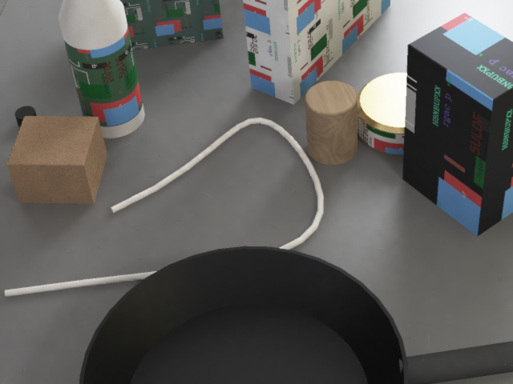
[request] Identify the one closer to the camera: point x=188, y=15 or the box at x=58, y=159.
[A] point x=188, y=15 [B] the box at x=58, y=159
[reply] B
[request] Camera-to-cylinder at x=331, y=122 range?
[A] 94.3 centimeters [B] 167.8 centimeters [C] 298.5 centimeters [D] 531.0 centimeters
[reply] A
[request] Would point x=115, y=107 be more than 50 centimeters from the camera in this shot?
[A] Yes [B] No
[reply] A
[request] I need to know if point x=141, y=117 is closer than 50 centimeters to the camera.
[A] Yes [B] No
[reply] B
